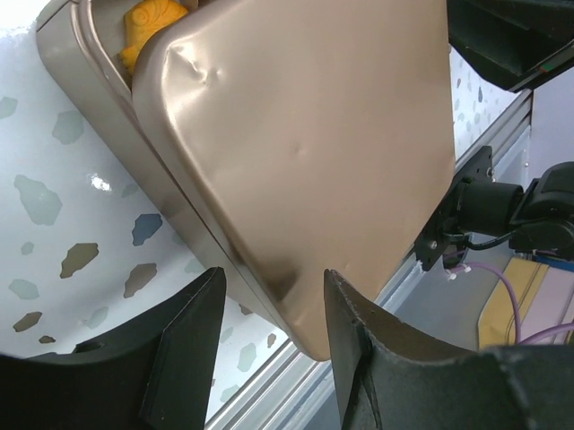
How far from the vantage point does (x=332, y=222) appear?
161 millimetres

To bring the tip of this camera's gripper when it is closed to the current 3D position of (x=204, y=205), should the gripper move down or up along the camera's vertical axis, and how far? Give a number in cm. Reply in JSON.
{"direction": "up", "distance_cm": 2.9}

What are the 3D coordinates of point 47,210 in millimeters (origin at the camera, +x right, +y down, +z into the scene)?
(-101, -3, 142)

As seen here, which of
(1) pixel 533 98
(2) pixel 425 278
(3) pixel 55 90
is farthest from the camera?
(1) pixel 533 98

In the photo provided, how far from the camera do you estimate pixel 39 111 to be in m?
0.14

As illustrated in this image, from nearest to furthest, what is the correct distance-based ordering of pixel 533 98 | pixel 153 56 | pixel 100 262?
pixel 153 56, pixel 100 262, pixel 533 98

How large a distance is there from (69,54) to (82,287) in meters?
0.10

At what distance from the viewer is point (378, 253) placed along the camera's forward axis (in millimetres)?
199

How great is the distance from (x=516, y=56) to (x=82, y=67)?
249 millimetres

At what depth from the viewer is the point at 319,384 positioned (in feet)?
0.99

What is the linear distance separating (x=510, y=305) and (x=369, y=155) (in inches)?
22.55

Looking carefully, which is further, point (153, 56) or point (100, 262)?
point (100, 262)

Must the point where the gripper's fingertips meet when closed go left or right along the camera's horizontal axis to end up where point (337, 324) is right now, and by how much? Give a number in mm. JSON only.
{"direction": "right", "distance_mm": 22}

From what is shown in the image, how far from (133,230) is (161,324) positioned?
0.10m

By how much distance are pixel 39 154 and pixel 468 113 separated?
1.425 ft

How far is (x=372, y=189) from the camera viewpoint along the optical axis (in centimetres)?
18.1

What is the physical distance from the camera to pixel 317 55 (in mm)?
134

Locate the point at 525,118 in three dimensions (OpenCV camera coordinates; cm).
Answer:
(38.7, -16.5, 57.6)

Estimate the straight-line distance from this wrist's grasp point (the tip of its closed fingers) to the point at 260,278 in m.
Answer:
0.01

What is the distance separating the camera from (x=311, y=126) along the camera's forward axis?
139mm

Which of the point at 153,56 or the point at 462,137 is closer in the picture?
the point at 153,56

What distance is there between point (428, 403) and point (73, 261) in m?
0.16

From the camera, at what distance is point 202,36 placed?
0.329ft

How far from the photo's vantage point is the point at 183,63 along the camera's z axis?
0.323 feet

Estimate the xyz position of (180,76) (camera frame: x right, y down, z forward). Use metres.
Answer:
(-0.032, -0.040, 0.099)

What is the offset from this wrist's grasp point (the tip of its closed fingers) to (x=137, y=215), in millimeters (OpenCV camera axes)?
(-67, -26, 21)
